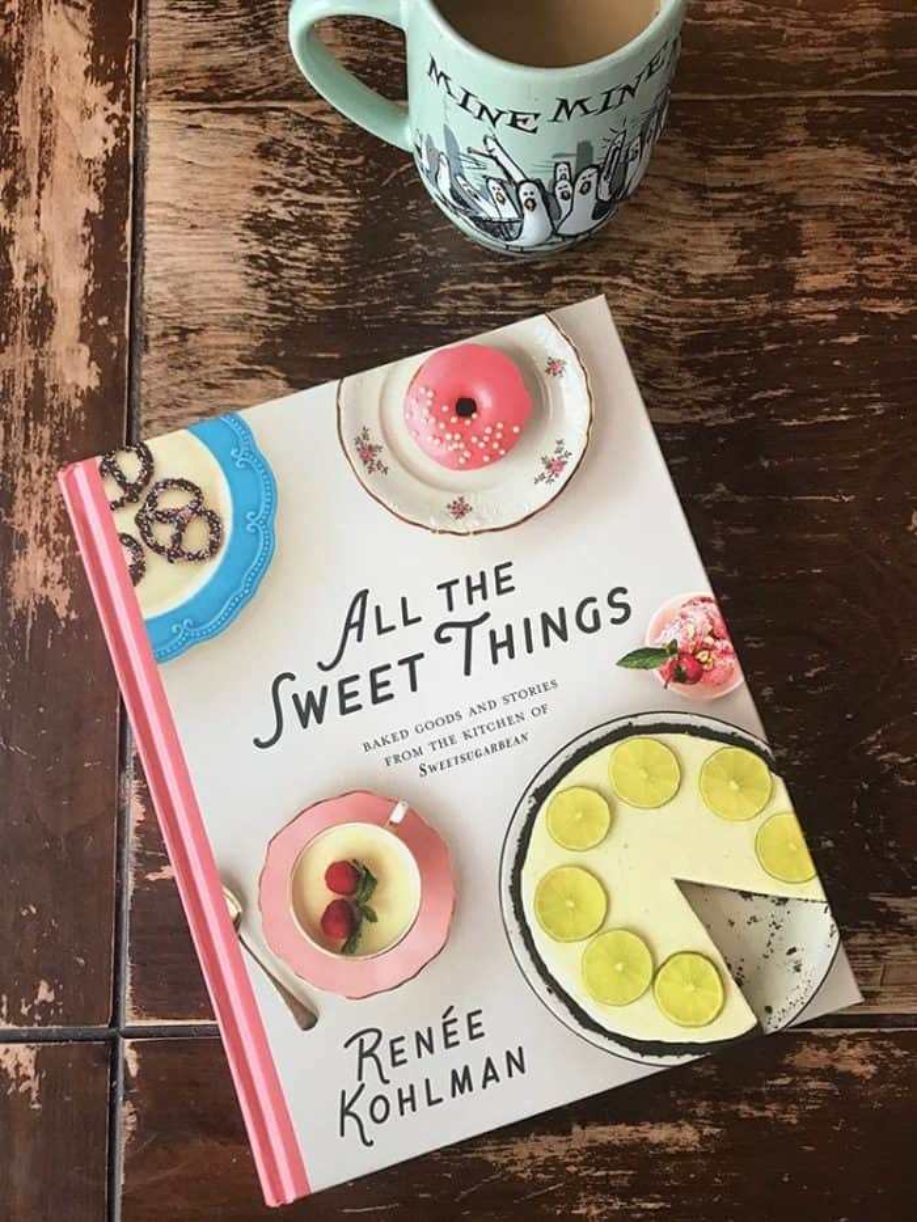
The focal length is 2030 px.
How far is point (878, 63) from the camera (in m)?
0.739
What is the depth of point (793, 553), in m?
0.709
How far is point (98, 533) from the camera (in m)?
0.687
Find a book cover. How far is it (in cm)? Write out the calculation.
Pixel: (447, 751)
Edge pixels: (336, 384), (558, 1104)
Size in pixels = √((558 − 336)² + (1104 − 384)²) = 753 px
True size ≈ 25.0 cm
Depth = focal length × true size ÷ size in pixels = 2030 × 25.0 ÷ 753 = 67.4 cm
